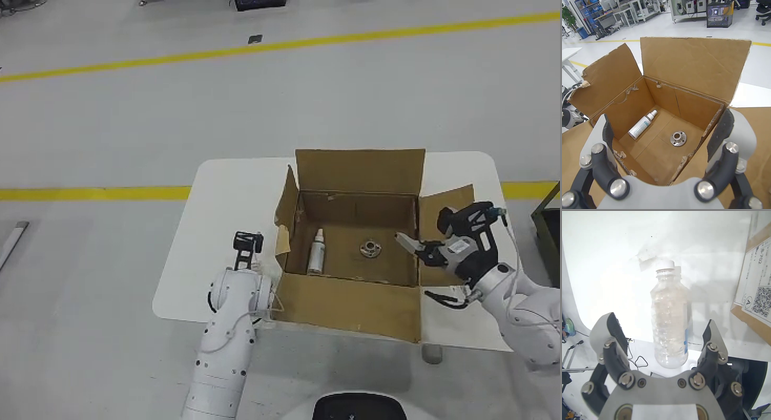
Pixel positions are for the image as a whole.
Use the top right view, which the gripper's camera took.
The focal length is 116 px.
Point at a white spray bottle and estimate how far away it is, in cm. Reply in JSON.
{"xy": [642, 126], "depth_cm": 43.0}
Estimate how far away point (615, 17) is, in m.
4.281
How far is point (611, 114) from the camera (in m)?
0.383
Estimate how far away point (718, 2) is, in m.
2.158
